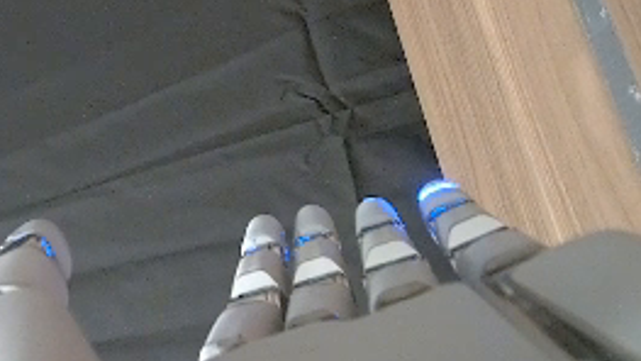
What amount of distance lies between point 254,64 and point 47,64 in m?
0.306

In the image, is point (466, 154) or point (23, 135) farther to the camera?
point (23, 135)

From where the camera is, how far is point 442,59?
1.523 ft

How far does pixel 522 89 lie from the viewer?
1.165ft

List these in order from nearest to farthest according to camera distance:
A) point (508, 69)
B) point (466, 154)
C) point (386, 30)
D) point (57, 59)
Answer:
point (508, 69) → point (466, 154) → point (386, 30) → point (57, 59)

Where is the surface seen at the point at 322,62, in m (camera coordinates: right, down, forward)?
(-0.003, -0.126, 0.651)

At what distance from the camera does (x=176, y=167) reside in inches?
25.88

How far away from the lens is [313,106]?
645 millimetres

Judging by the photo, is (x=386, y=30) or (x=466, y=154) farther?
(x=386, y=30)

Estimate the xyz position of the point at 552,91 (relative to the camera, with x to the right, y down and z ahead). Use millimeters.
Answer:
(113, -43, 328)

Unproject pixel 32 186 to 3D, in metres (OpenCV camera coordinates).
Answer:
(-0.390, 0.007, 0.668)

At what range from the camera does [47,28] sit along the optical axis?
2.335 ft

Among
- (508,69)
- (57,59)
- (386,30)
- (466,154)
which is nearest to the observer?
(508,69)

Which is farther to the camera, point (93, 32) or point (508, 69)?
point (93, 32)

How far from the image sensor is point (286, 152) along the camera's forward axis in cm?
64.3

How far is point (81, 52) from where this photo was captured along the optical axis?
698 millimetres

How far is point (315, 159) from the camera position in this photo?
63.7 centimetres

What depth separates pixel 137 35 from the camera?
692mm

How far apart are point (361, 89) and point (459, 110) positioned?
0.646ft

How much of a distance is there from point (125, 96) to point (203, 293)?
260mm

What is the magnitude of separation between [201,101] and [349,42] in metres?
0.185

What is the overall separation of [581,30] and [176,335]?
1.665 ft

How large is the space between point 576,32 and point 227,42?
452 mm
